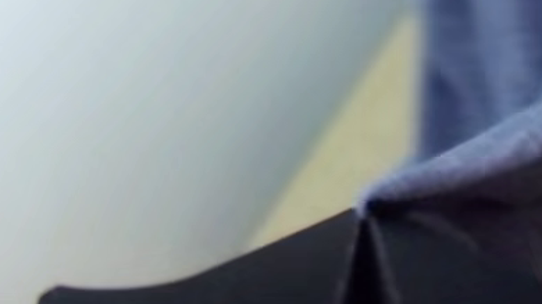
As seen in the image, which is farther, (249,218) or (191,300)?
(249,218)

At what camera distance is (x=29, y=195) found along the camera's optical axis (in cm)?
56.0

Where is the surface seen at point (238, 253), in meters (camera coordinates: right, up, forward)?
(-0.048, -0.140, 0.654)

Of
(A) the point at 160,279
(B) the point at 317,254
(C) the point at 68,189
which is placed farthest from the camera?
(A) the point at 160,279

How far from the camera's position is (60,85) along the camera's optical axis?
51.9 cm

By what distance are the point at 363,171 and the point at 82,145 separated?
347 mm

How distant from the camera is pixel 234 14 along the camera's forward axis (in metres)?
0.53

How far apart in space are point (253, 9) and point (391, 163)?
271 millimetres

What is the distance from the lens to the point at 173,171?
23.19 inches

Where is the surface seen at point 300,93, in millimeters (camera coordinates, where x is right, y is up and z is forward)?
(36, 71, 585)

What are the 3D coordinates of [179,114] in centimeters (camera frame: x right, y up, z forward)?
(-10.9, 4.3, 56.4)

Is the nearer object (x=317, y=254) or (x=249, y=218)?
(x=317, y=254)

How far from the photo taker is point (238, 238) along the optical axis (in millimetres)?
645

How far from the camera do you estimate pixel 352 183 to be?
0.39m

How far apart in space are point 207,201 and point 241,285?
56.5cm

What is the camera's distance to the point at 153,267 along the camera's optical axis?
2.086ft

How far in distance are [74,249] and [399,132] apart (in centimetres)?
46.1

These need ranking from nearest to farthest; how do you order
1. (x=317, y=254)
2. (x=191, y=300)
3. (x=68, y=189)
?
(x=191, y=300) < (x=317, y=254) < (x=68, y=189)

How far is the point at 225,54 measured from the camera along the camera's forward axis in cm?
54.8

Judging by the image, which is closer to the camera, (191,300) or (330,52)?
(191,300)

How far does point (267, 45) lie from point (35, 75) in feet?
0.92

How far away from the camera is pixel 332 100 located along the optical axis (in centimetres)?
59.7

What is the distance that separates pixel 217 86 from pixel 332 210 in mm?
234
